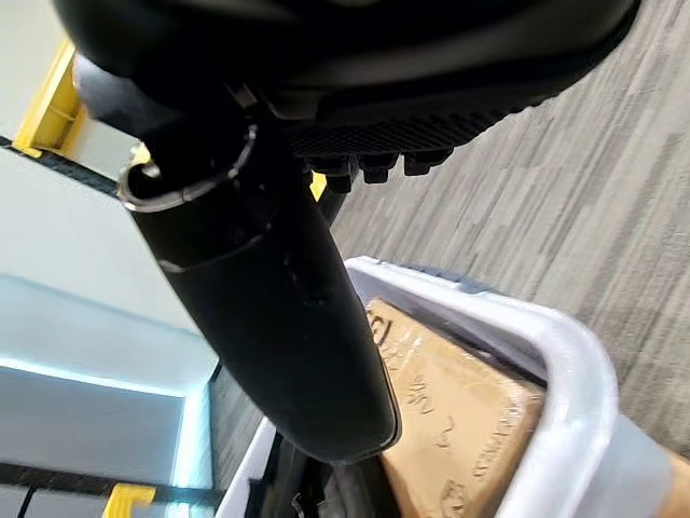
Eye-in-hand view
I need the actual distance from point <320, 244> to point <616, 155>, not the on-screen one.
94.7 cm
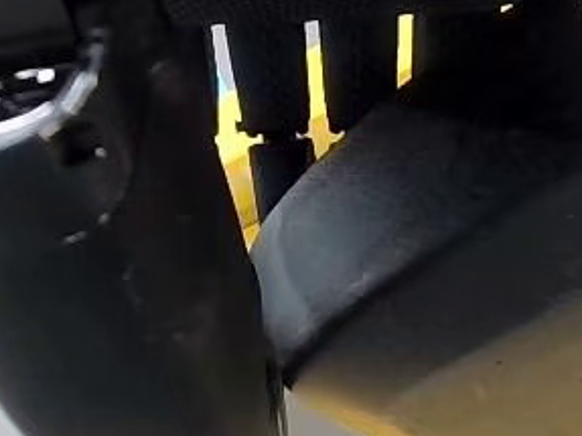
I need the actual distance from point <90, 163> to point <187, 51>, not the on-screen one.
1.9 cm
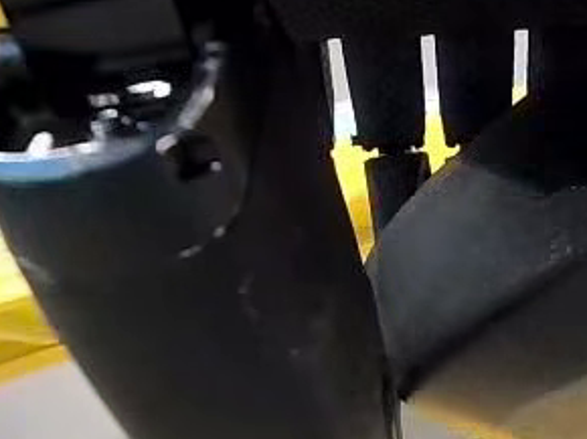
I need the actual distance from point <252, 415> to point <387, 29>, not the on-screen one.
4.6 cm
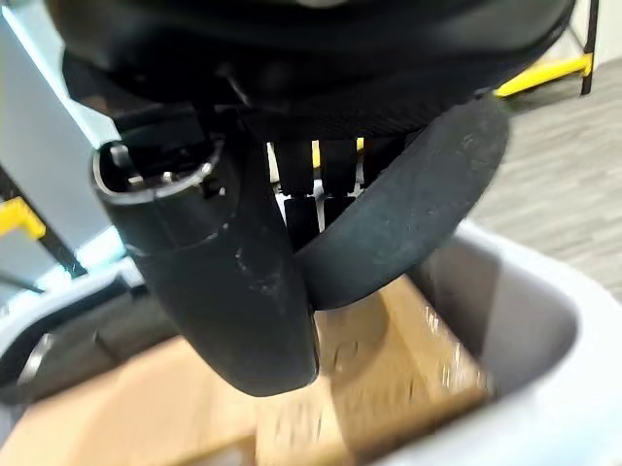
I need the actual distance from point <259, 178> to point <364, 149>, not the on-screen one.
4.1 cm
